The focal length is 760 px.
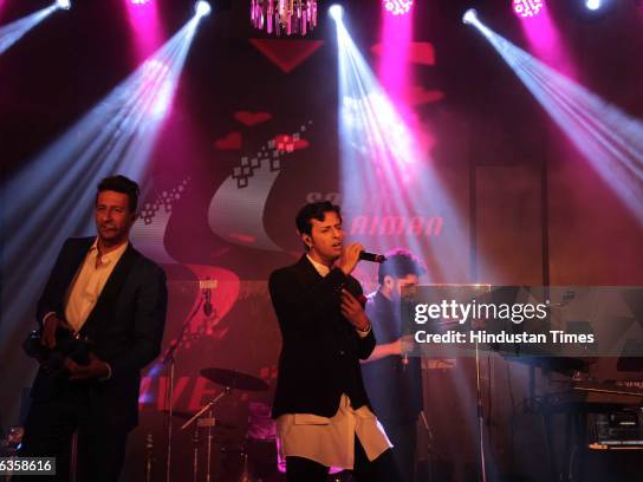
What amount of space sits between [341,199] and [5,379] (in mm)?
3687

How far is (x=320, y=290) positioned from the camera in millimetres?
3114

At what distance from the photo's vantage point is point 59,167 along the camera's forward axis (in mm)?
7671

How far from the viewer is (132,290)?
316cm

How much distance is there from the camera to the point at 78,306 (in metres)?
3.16

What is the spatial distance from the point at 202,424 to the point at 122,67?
12.3 feet

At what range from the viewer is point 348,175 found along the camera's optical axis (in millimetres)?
7731

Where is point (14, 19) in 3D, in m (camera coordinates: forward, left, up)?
(7.53, 3.01, 2.18)

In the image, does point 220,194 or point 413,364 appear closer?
point 413,364

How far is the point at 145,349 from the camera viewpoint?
310cm

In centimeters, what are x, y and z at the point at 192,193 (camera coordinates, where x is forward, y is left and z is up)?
(763, 129, 48)

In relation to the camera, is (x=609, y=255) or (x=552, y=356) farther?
(x=609, y=255)

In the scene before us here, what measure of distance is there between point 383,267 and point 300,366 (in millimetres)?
2646

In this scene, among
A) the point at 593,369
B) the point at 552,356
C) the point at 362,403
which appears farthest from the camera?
the point at 593,369

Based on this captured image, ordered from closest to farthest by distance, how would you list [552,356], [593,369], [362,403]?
[362,403], [552,356], [593,369]

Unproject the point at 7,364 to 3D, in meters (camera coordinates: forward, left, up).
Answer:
(7.37, 3.02, -1.19)

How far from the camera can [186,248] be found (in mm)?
7546

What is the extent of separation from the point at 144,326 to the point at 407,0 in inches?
223

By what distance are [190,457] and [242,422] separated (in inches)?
22.8

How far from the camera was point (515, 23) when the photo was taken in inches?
310

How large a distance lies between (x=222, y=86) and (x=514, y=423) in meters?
4.42

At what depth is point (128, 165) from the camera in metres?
7.64

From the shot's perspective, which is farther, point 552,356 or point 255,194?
point 255,194
